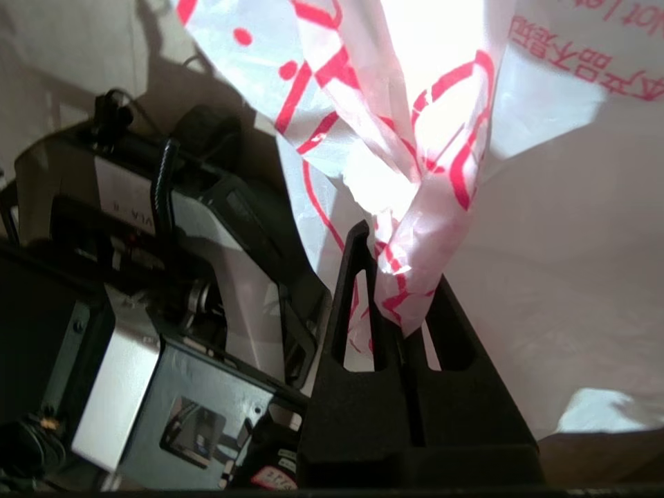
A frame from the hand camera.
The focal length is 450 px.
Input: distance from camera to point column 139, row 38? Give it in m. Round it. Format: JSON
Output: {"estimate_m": 0.74}
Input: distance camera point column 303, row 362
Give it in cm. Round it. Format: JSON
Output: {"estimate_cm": 76}
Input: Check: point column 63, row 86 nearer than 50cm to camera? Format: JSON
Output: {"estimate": false}
